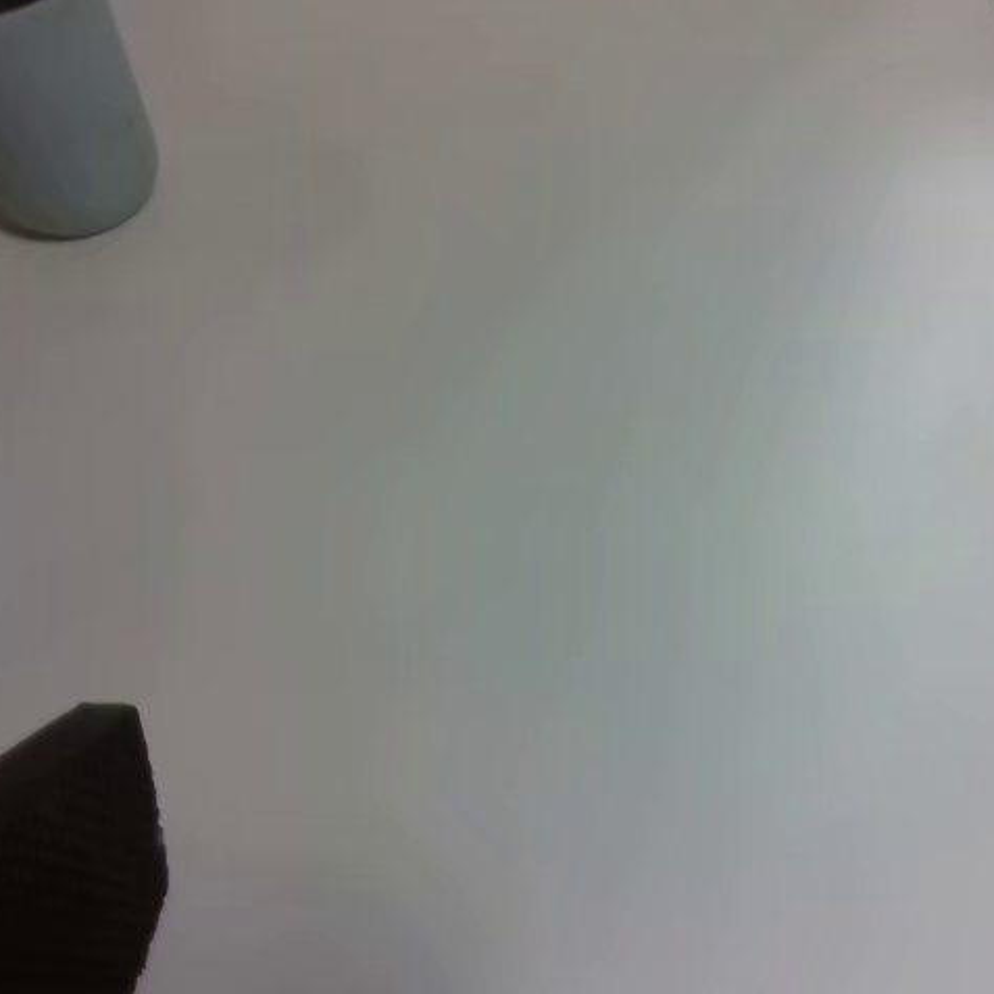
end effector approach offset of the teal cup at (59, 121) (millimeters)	311
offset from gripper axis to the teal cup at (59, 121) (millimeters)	left: 186, up: 33
